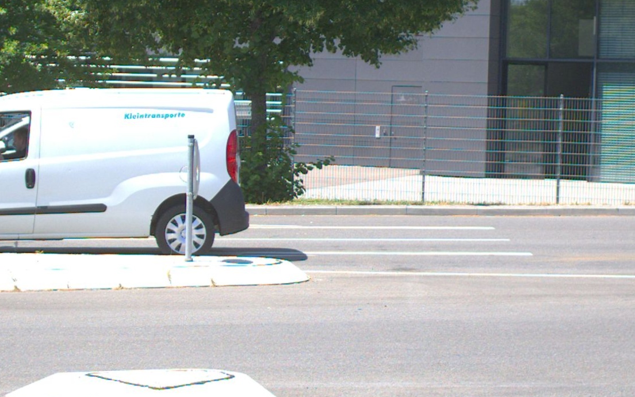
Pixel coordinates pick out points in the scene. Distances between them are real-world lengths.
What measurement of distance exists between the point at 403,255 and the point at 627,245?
305 cm

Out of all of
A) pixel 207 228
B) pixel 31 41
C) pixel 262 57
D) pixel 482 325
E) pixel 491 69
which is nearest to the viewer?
pixel 482 325

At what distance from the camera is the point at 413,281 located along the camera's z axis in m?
19.7

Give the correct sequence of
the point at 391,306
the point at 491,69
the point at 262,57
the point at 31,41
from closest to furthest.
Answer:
the point at 391,306 → the point at 262,57 → the point at 31,41 → the point at 491,69

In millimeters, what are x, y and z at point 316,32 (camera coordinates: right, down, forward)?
(-22, -2774, 33136)

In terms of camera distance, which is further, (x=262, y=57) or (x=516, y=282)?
(x=262, y=57)

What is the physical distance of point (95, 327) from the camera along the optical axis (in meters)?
15.6

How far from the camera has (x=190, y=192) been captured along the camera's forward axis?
69.5ft

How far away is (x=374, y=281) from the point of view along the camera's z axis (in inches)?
772

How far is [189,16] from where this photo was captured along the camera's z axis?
30.8 meters

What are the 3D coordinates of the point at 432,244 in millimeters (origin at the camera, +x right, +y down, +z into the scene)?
(1392, 555, 23773)

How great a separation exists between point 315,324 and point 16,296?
330 cm

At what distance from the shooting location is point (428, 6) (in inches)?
1222

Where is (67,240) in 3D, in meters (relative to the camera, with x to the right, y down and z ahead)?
(-2.69, 0.44, 21.14)

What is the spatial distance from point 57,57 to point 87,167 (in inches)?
800

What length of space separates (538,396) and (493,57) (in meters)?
43.5

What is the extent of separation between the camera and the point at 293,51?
33.1m

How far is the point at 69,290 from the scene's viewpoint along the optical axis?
18.1 metres

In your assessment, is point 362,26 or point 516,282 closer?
point 516,282

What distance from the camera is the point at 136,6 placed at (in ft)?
98.0

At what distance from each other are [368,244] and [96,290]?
606cm

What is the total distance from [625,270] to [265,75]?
10.9m
